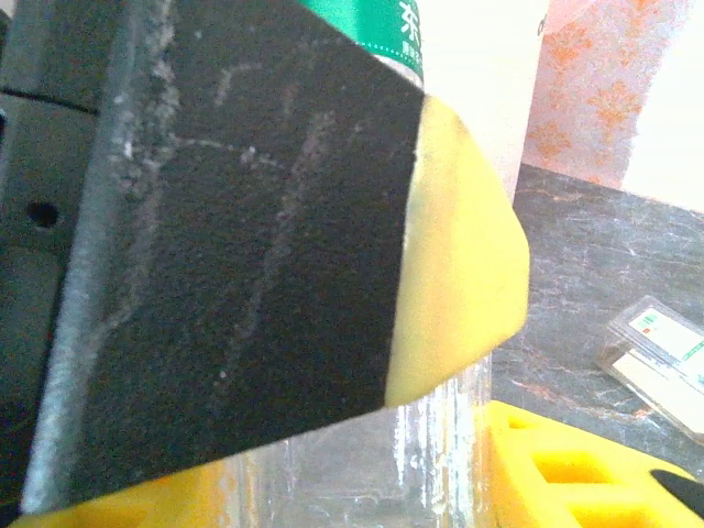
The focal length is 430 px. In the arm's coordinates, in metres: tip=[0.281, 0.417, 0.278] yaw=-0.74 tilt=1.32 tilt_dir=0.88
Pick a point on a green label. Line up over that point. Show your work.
Green label: pixel (380, 22)
Going straight down, the gripper lands at: (358, 422)
Gap right in the image ≈ 0.016 m
Gap up in the image ≈ 0.058 m
Image right, in the arm's axes = (cos(yaw), sin(yaw)) = (cos(-0.74), sin(-0.74)) = (0.738, -0.674)
Image up, in the arm's axes = (-sin(yaw), cos(yaw)) = (0.674, 0.738)
Move = gap right · image right + gap up · image up = 0.016 · (0.738, -0.674) + 0.058 · (0.674, 0.738) = (0.051, 0.032) m
Goal = tip + move = (0.281, 0.417) + (0.051, 0.032) = (0.332, 0.449) m
Length of the move = √(0.051² + 0.032²) = 0.060 m
Already lined up (within 0.02 m)? 0.060 ≥ 0.02, so no
